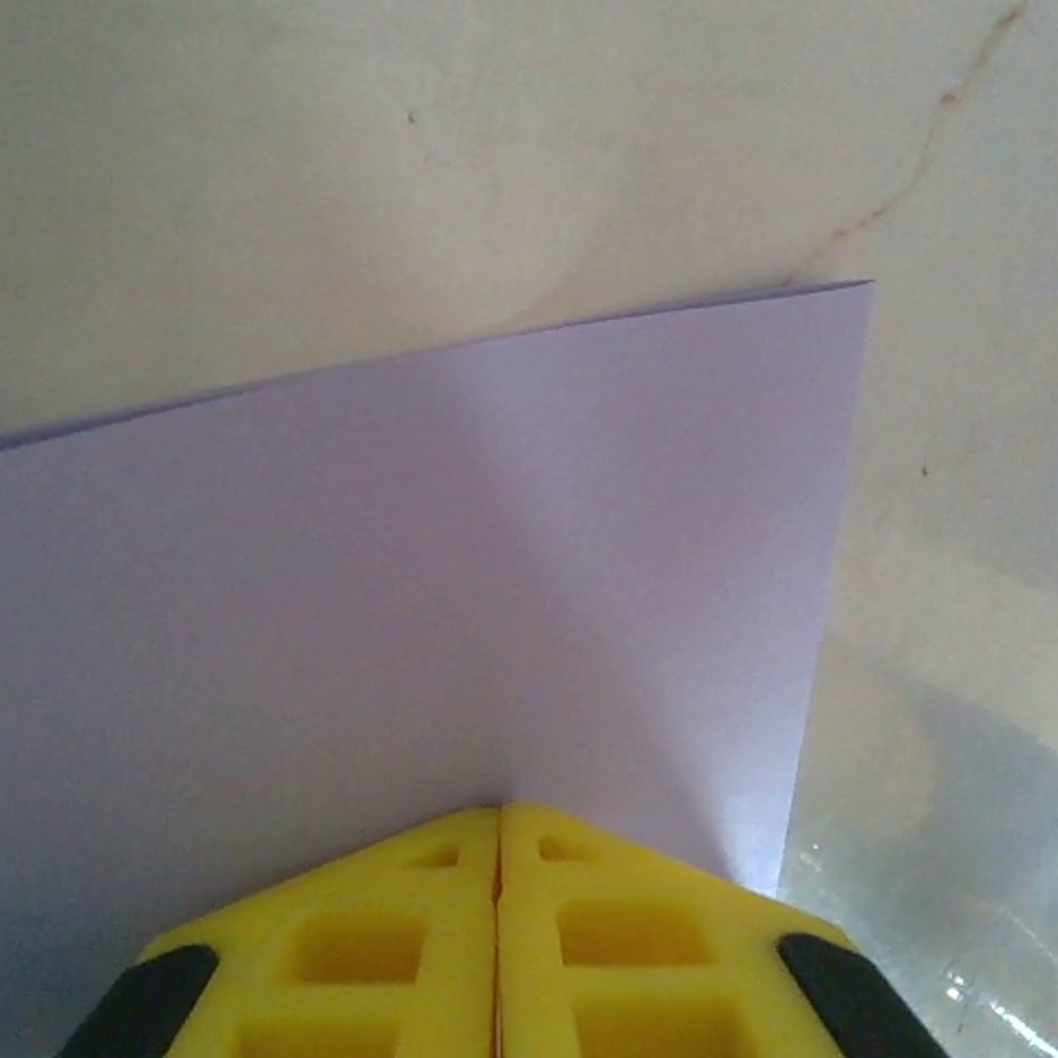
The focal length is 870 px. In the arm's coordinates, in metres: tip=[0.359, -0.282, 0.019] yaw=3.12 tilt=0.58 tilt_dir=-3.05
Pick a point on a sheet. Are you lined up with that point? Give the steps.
Sheet: at (329, 640)
Going straight down, the gripper lands at: (493, 847)
Gap right in the picture ≈ -0.016 m
Gap up in the picture ≈ 0.031 m
Picture right, in the arm's axes = (cos(yaw), sin(yaw)) = (cos(3.12), sin(3.12)) = (-1.000, 0.022)
Picture up, in the arm's axes = (-sin(yaw), cos(yaw)) = (-0.022, -1.000)
Move = gap right * picture right + gap up * picture up = -0.016 * (-1.000, 0.022) + 0.031 * (-0.022, -1.000) = (0.015, -0.031) m
New position = tip + move = (0.359, -0.282) + (0.015, -0.031) = (0.374, -0.313) m
Distance to move = sqrt(0.015^2 + (-0.031)^2) = 0.034 m
Lined up (within 0.02 m)? 0.034 >= 0.02, so no
